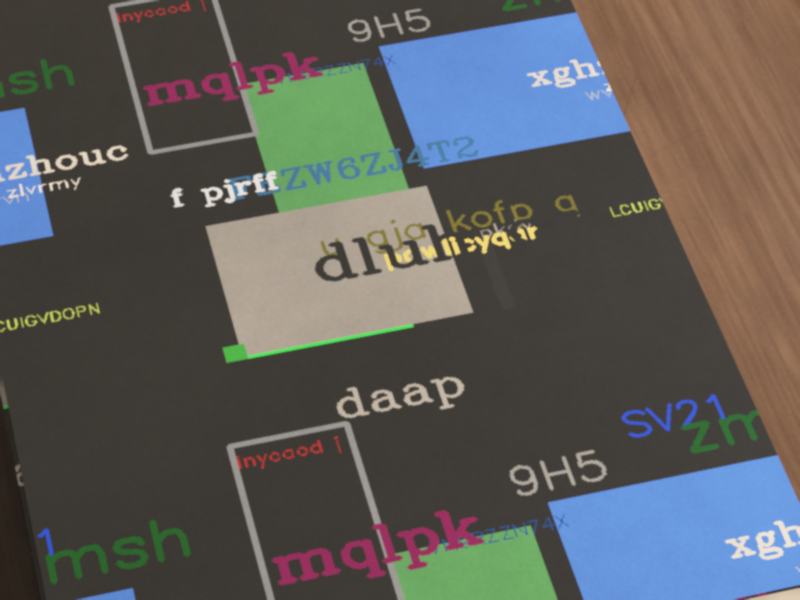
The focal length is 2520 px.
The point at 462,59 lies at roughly 598 mm from the camera.
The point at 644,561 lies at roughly 500 mm from the camera.
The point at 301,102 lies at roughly 588 mm from the camera.
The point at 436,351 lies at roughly 537 mm from the camera.
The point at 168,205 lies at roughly 566 mm from the camera.
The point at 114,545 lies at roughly 503 mm from the camera.
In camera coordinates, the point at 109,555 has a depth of 501 mm.
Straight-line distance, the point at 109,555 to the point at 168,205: 97 mm.
